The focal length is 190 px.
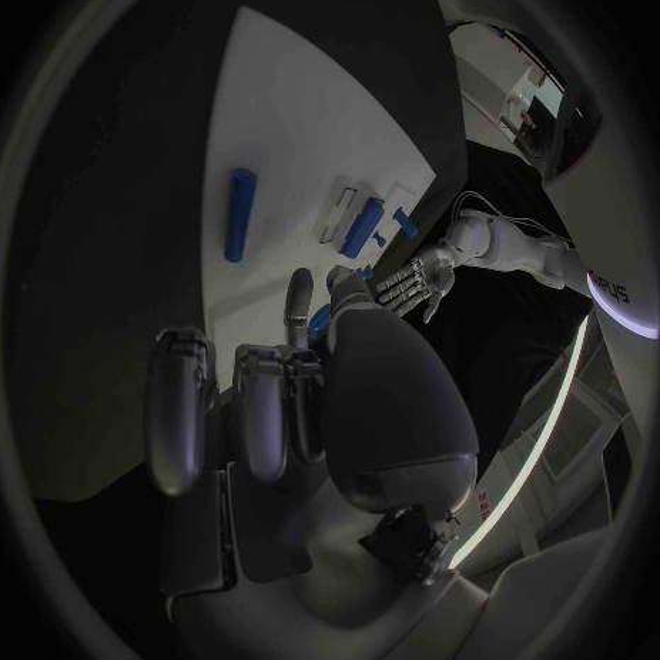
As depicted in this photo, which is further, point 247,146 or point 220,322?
point 220,322

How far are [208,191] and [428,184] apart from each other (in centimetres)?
35.6

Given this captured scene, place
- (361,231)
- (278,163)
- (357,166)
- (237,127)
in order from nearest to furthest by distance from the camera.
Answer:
1. (237,127)
2. (278,163)
3. (357,166)
4. (361,231)

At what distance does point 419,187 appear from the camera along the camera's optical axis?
276 mm

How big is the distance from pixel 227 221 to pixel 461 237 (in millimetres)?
415

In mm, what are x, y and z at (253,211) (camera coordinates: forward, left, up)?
(120, 55, 68)

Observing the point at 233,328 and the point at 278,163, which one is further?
the point at 233,328

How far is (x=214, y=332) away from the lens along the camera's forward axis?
0.187 metres

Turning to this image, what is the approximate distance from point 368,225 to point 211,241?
17.0cm

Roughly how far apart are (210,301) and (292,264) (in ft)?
0.307

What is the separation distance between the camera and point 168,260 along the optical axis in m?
0.100

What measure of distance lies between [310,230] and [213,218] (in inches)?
3.93

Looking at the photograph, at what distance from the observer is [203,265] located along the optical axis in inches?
4.82

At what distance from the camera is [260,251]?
0.156 m

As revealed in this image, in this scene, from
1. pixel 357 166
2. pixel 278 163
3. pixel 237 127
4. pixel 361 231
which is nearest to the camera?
pixel 237 127

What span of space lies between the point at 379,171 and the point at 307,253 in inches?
4.38

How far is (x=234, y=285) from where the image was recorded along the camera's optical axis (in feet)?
0.533

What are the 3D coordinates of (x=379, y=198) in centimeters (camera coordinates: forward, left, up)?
(22.0, -6.5, 13.5)

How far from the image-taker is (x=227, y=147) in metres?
0.077

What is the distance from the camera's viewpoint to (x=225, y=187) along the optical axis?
3.68 inches

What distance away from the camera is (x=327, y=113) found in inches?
3.79

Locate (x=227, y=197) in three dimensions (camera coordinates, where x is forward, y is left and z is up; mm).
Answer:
(98, 64, 67)

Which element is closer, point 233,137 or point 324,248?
point 233,137
